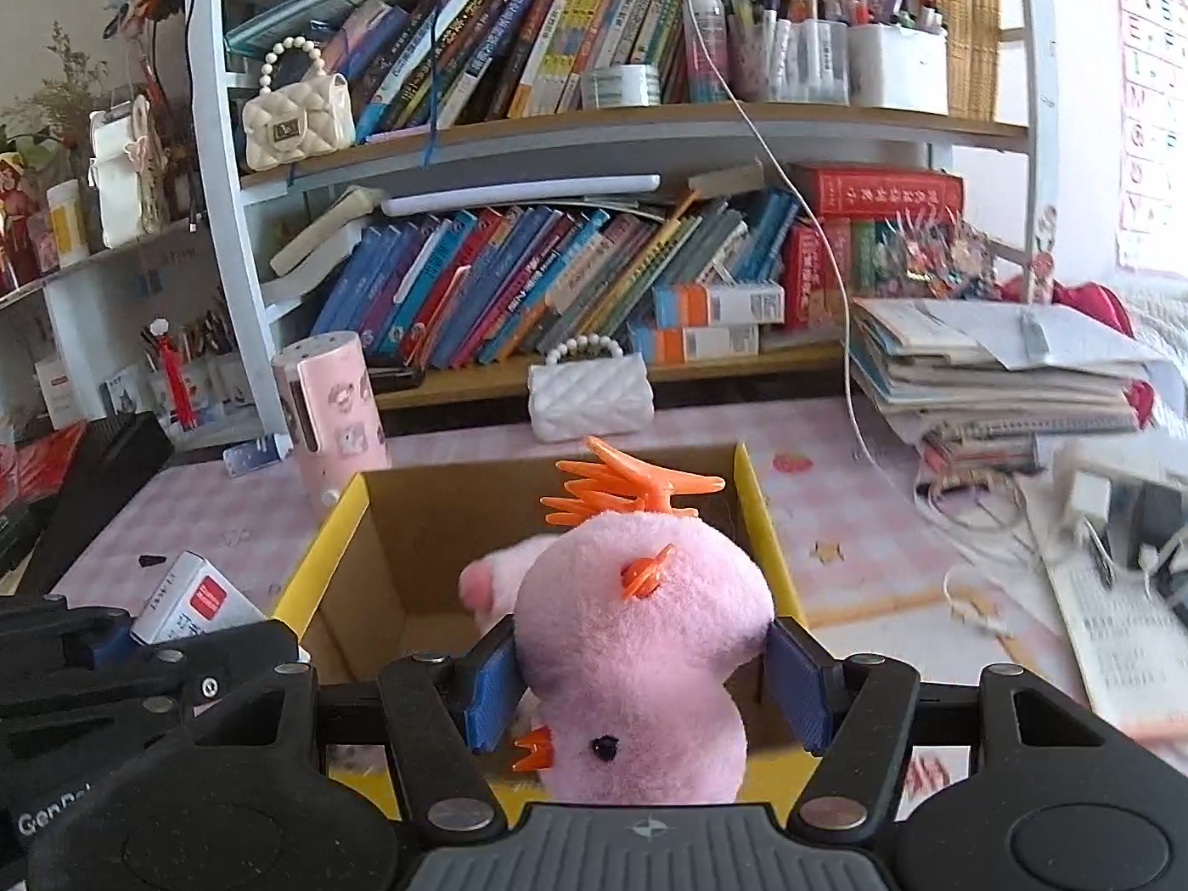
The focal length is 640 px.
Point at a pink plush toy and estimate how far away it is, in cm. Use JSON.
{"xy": [637, 614], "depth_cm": 11.3}
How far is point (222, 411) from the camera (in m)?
0.77
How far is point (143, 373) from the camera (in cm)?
78.8
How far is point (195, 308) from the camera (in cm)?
84.2
